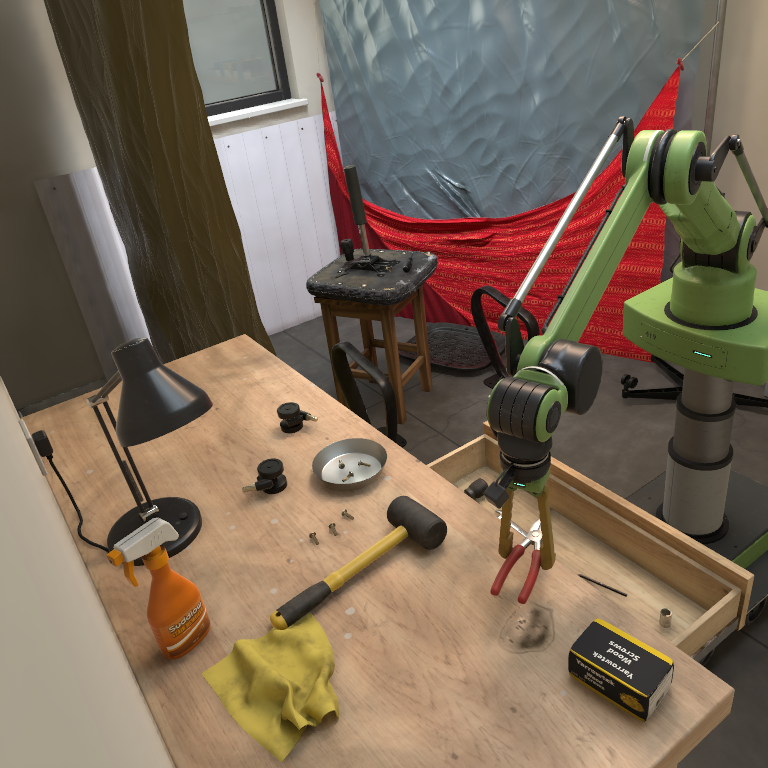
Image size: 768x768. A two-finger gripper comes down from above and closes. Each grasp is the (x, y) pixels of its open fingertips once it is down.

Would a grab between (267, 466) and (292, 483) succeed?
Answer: Yes

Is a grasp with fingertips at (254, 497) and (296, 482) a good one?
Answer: No

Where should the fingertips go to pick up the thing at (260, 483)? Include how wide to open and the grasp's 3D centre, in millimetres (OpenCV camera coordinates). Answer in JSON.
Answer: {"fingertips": [[250, 478], [291, 467]], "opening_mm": 82, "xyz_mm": [-221, 174, 1369]}

